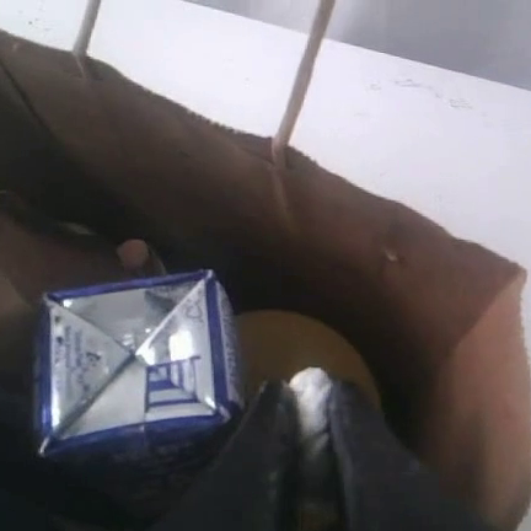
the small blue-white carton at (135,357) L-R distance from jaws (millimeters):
40 to the left
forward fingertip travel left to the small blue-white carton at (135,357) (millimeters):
27
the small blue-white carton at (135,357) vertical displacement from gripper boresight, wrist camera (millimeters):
4 up
